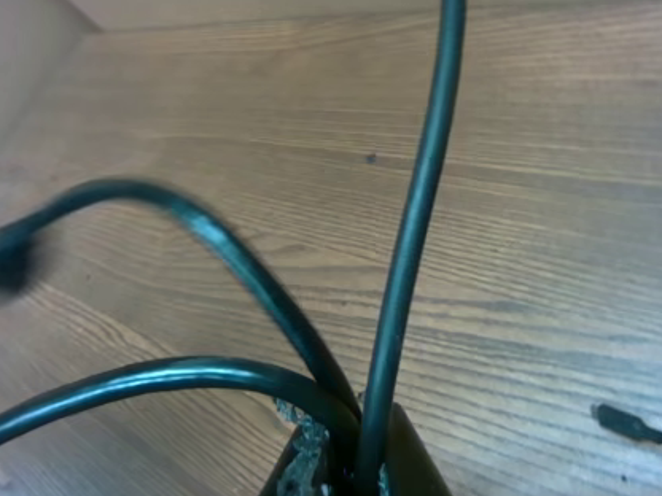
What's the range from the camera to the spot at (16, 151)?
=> Looks like 31.9 in.
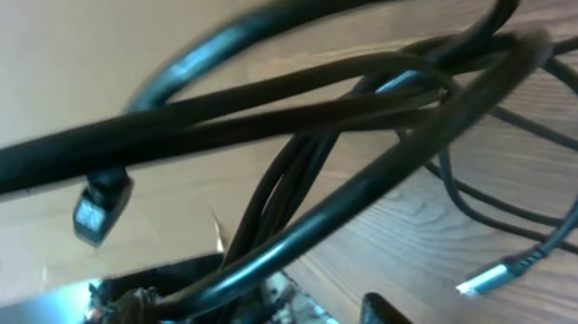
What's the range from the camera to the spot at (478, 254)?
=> Looks like 15.4 in.
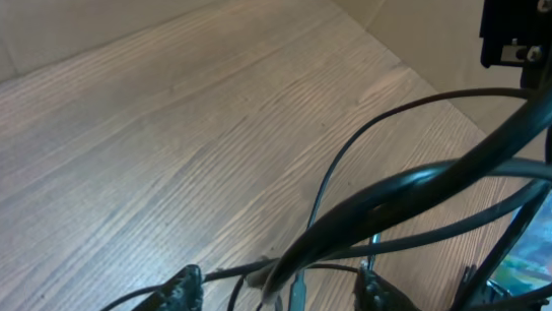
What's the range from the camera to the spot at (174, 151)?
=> Looks like 20.6 in.
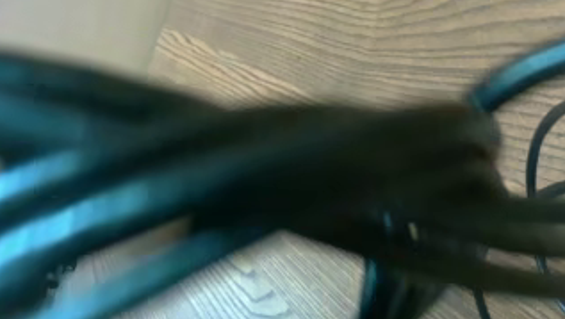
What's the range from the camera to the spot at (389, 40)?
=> Looks like 17.4 in.
